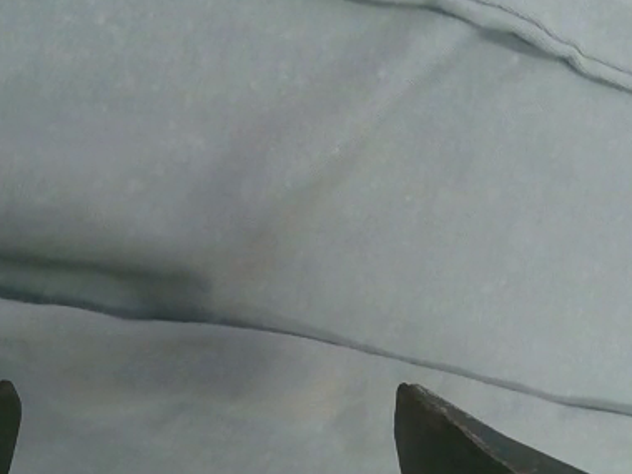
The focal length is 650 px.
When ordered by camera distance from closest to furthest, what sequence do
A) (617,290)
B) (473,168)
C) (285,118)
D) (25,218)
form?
(25,218) → (285,118) → (473,168) → (617,290)

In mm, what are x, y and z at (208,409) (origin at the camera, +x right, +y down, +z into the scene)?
(-34, 55, 200)

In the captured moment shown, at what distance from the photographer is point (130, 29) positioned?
178 millimetres

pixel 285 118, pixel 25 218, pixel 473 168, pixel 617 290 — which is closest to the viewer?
pixel 25 218

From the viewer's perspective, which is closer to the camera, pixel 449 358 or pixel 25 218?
pixel 25 218

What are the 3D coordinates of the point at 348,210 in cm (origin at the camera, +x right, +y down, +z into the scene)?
(1.0, -0.8, 20.7)

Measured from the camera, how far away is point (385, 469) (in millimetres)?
224

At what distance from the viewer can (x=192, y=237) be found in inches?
7.55

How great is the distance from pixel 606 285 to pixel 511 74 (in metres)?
0.084

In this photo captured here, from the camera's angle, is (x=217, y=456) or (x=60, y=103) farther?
(x=217, y=456)

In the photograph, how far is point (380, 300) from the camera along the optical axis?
0.706 ft

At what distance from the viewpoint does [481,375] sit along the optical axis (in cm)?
23.2

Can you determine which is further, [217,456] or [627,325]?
[627,325]

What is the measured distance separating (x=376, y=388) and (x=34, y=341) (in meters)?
0.112

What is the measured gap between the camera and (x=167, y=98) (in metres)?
0.184

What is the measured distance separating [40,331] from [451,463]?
12.5 centimetres

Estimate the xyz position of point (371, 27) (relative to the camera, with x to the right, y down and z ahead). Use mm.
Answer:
(16, -62, 201)

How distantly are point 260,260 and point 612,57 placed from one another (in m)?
0.135

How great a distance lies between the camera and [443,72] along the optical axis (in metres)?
0.212

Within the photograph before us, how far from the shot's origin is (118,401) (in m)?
0.190

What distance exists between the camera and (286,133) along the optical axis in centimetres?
19.7

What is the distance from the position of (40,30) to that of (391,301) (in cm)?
13.3

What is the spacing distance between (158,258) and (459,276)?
101mm
